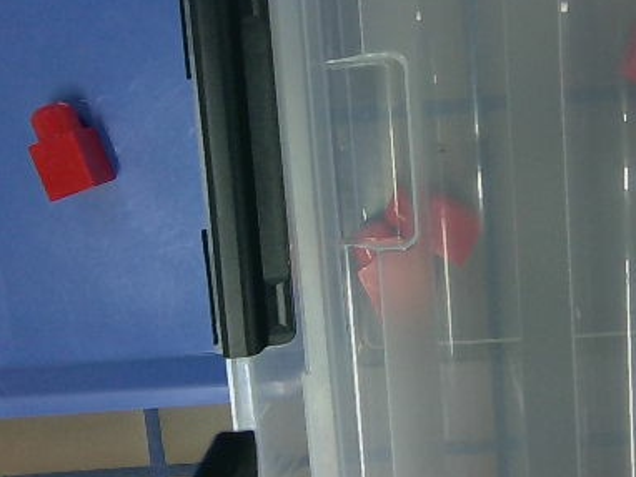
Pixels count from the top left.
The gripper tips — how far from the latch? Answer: 0.197 m.
